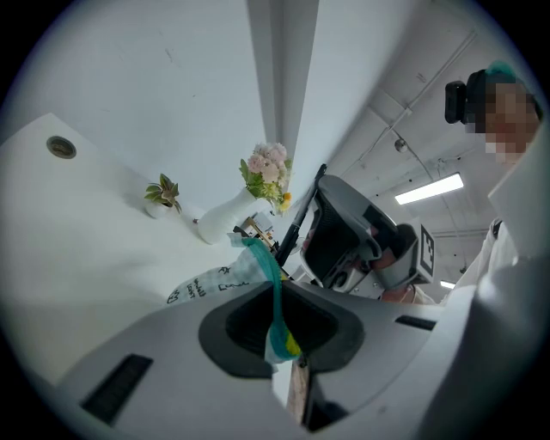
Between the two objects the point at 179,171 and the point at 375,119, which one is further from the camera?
the point at 375,119

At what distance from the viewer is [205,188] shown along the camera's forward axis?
0.792 metres

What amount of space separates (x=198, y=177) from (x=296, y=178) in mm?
1402

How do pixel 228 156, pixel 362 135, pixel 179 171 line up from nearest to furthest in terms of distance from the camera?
1. pixel 179 171
2. pixel 228 156
3. pixel 362 135

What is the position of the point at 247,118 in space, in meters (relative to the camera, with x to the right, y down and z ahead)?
(-0.153, -0.535, 0.575)

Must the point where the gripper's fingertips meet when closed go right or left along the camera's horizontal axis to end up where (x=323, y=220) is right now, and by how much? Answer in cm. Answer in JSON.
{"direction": "right", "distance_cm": 4.8}

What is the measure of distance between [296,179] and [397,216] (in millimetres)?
3086

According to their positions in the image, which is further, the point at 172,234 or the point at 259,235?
the point at 259,235

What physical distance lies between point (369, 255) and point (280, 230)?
4900mm

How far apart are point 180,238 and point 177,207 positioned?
0.249ft

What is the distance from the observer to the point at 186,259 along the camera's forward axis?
0.774 feet

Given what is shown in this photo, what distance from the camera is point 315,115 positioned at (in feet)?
2.340

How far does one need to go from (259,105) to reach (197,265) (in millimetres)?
769

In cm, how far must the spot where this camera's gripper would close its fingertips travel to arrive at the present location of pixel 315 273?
6.2

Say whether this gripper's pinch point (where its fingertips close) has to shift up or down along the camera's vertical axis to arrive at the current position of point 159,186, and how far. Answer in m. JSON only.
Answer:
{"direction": "up", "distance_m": 0.121}

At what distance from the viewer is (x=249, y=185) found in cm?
35.1

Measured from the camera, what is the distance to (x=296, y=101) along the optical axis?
55.0 cm

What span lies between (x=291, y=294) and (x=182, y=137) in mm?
644

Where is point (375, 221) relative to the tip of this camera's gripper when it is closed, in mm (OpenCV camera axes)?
(94, -51, 5)

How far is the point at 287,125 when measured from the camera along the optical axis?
2.566 ft

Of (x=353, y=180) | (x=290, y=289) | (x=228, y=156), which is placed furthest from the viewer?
(x=353, y=180)

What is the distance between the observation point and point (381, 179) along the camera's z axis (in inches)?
93.96

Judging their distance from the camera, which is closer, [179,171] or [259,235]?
[179,171]

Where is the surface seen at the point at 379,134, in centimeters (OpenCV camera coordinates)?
(163.9, -136.1, 153.2)

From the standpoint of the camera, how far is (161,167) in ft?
1.412

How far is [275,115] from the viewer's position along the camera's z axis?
691mm

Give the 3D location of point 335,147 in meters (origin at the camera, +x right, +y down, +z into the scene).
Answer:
(1.074, -1.321, 2.083)
